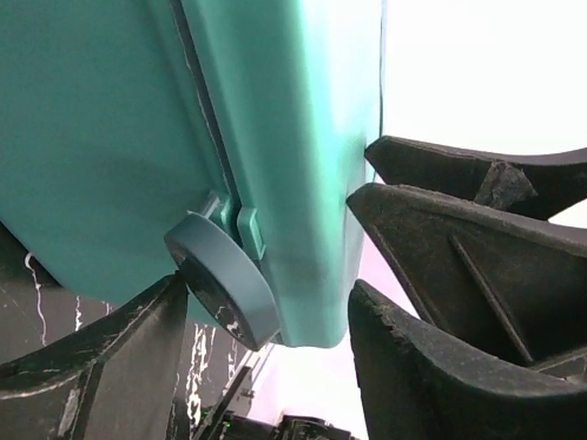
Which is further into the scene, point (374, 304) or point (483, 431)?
point (374, 304)

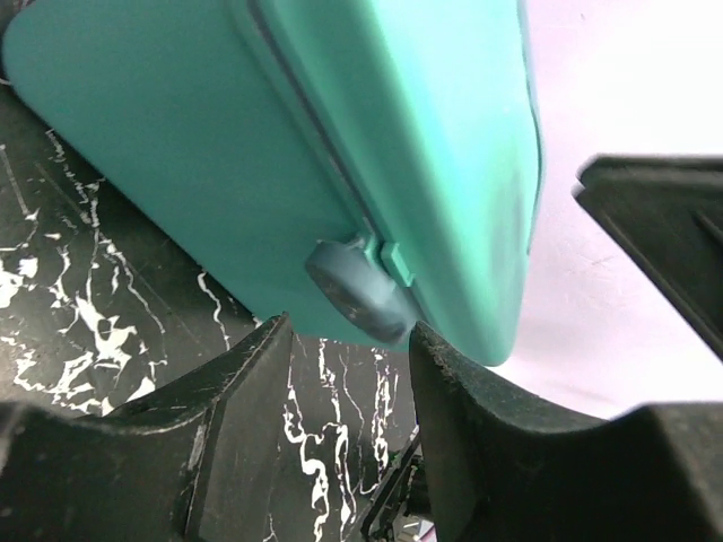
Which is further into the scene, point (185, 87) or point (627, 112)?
point (627, 112)

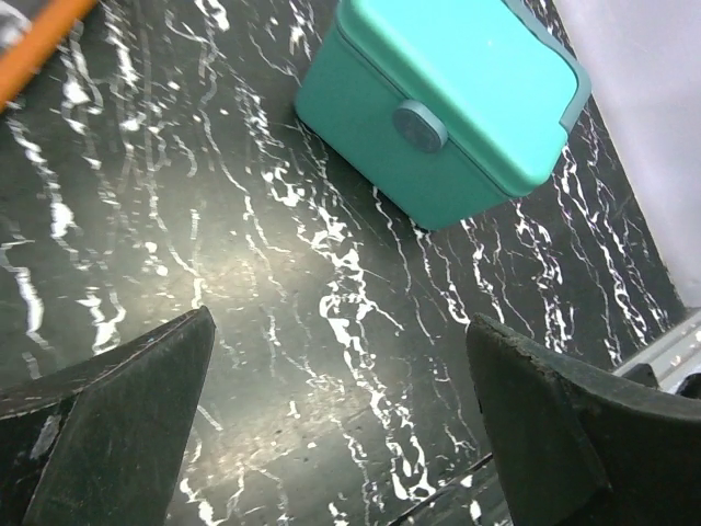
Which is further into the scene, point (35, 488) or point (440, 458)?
point (440, 458)

